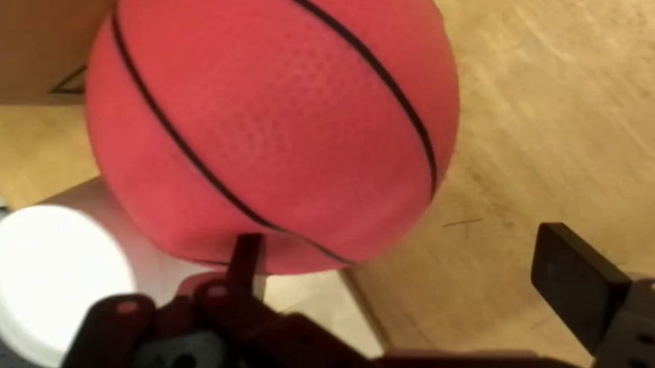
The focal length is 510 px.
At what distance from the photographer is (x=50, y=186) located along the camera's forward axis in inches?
11.24

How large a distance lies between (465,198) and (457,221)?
0.47 inches

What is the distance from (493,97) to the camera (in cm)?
24.3

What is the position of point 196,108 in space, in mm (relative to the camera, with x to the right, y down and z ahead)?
(-33, -19, 124)

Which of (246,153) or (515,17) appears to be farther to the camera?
(515,17)

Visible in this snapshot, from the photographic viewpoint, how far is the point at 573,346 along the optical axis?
0.254 m

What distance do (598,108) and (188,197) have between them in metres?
0.195

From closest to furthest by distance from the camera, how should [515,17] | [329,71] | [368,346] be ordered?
1. [329,71]
2. [515,17]
3. [368,346]

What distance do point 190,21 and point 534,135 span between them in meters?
0.178

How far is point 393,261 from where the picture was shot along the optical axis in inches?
10.31

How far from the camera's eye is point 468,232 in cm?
25.4

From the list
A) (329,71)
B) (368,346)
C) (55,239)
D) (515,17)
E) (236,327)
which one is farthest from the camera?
(368,346)

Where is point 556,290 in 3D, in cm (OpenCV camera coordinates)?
(6.7, 3.1, 15.2)

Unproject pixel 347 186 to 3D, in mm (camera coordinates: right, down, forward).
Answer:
(5, 1, 136)

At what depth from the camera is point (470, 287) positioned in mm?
257

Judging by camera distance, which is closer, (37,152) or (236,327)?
(236,327)

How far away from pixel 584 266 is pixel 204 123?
0.105 metres

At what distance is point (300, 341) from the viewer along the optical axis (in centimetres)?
9.1

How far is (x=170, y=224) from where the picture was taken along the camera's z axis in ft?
0.468

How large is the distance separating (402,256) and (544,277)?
10.5 cm

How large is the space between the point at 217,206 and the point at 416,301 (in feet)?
0.521

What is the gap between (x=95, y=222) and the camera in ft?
0.566

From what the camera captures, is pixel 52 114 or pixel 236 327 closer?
pixel 236 327
